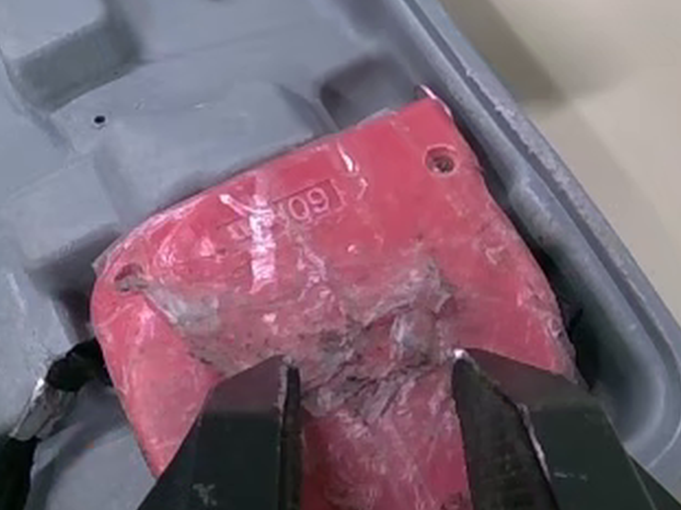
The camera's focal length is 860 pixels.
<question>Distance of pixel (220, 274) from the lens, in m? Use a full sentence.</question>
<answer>Relative to the camera, pixel (220, 274) sits at a depth of 0.105 m.</answer>
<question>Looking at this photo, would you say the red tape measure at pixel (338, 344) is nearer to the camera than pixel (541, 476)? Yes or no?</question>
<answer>No</answer>
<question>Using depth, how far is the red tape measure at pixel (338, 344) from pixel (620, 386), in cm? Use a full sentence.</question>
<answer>A straight line from the red tape measure at pixel (338, 344) to pixel (620, 386) would be 3.5 cm long.</answer>
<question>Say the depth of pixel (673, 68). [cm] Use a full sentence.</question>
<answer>From the viewpoint of this photo, pixel (673, 68) is 13.2 cm away.</answer>
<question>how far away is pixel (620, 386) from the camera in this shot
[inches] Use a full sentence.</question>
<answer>Measured from the camera, pixel (620, 386) is 4.1 in away.</answer>
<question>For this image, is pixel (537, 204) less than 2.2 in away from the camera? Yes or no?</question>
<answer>No</answer>
